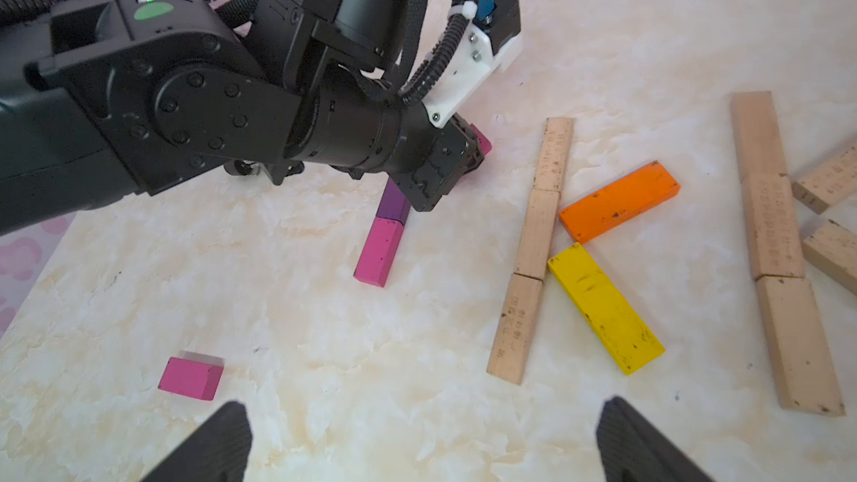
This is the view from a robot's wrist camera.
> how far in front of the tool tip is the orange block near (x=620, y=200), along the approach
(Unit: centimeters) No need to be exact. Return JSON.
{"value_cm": 22}
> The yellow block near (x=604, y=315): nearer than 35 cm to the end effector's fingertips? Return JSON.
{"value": true}
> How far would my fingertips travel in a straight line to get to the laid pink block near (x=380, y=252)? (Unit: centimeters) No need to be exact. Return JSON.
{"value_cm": 27}
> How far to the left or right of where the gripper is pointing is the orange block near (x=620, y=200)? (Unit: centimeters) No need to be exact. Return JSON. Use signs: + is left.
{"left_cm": -16}
